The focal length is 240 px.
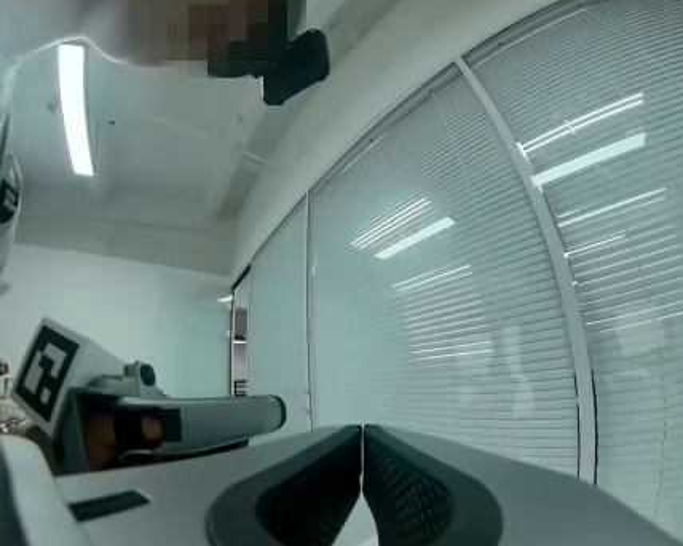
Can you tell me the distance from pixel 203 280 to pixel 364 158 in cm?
248.9

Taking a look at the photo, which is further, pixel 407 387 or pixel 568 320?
pixel 407 387

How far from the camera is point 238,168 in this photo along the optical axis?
266.1 centimetres

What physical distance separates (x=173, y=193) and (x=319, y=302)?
115.53 inches

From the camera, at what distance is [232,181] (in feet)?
9.345

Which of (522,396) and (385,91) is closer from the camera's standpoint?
(522,396)

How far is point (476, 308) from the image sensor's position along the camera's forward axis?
571 millimetres

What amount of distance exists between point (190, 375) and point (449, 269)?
2.834 m

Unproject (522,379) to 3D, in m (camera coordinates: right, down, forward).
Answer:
(0.419, 0.235, 0.429)

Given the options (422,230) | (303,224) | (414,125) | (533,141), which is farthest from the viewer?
(303,224)

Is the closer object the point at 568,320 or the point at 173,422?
the point at 173,422

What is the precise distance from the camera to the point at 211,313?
2.703 m

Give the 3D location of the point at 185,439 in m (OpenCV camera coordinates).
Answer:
(-0.100, 0.098, 0.116)

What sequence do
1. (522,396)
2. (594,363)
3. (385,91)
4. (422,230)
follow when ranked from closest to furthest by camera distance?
1. (594,363)
2. (522,396)
3. (422,230)
4. (385,91)

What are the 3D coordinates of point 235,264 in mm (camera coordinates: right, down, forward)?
(-1268, -126, 2836)

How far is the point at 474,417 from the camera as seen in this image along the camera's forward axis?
0.491m

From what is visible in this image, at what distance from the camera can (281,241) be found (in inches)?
69.01

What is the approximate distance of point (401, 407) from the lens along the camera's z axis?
2.219ft

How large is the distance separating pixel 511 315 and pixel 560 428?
0.291 m

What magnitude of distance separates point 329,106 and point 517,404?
6.580 feet

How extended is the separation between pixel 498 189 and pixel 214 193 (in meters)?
3.160

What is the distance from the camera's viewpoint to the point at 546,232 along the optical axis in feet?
1.434

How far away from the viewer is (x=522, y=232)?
512mm
